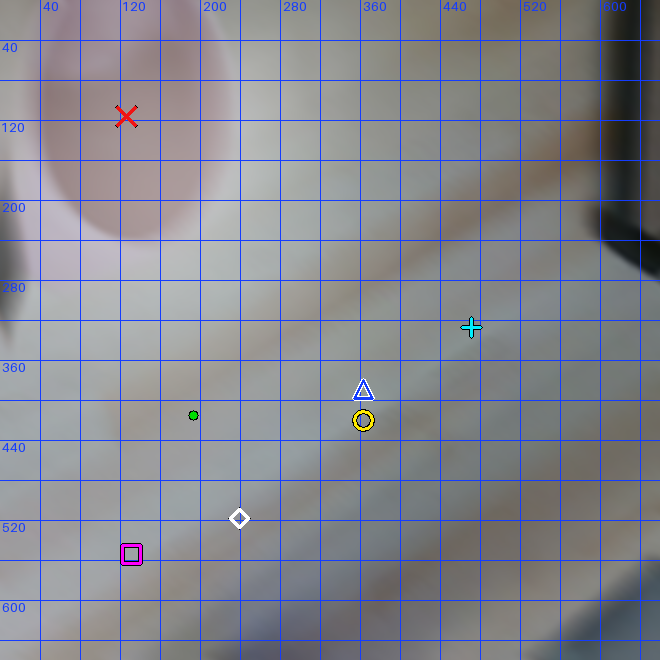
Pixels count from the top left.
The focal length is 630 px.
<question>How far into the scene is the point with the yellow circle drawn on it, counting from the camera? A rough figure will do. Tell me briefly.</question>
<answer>Somewhere near 49 centimetres.</answer>
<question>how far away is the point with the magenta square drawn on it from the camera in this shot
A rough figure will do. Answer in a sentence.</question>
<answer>The camera is 44 centimetres from the point with the magenta square drawn on it.</answer>
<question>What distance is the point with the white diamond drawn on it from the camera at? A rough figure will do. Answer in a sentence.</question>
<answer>It's roughly 47 centimetres from the lens.</answer>
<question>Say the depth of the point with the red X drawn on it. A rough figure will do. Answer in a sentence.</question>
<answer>The point with the red X drawn on it sits about 36 centimetres away.</answer>
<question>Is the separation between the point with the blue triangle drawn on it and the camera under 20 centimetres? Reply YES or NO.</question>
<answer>NO.</answer>
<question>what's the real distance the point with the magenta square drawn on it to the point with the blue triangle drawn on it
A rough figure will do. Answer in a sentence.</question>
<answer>I get 19 centimetres.</answer>
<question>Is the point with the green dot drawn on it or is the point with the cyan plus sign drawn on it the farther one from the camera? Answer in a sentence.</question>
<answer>the point with the cyan plus sign drawn on it</answer>
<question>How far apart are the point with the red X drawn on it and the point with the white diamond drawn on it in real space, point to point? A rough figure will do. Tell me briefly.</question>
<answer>Roughly 23 centimetres.</answer>
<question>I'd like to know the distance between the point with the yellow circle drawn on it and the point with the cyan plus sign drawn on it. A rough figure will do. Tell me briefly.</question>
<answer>Somewhere around 10 centimetres.</answer>
